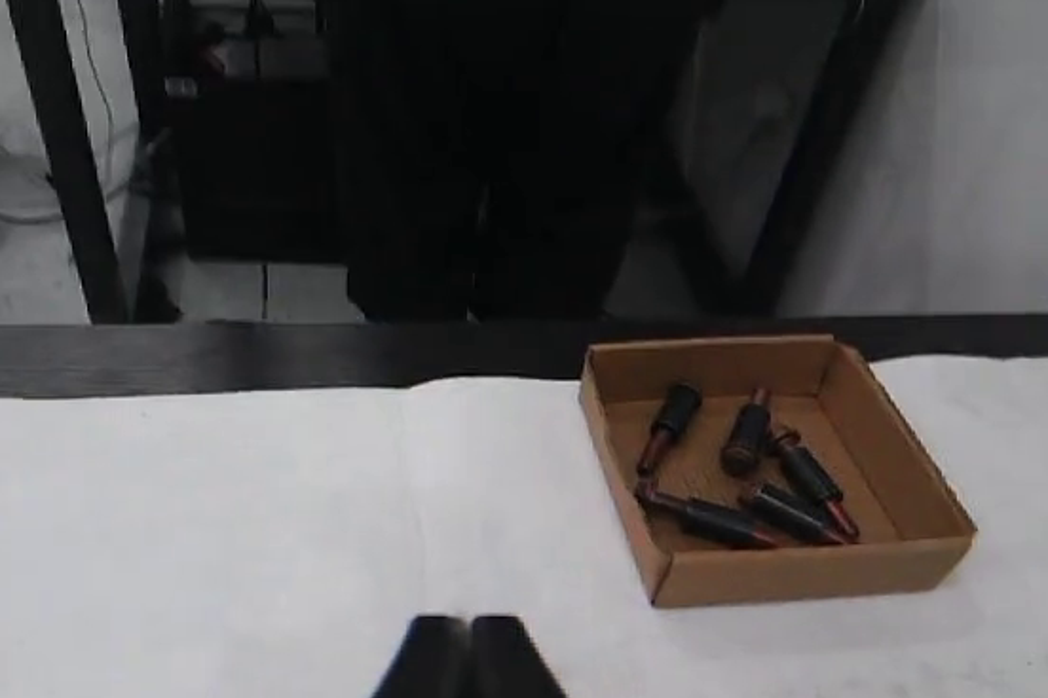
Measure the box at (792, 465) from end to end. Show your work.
Physical size ≈ 16.8 cm
Edges: (606, 478), (930, 457)
Size in pixels = √((930 - 606)² + (478 - 457)²) = 325 px
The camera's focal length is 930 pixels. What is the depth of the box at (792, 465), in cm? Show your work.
Depth = focal length · physical size / size in pixels = 930 · 16.8 / 325 = 48.1 cm
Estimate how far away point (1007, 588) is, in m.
0.488
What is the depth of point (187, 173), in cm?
165.9
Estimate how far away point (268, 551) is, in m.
0.463
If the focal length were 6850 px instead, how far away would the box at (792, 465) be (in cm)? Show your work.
Depth = focal length · physical size / size in pixels = 6850 · 16.8 / 325 = 354.1 cm
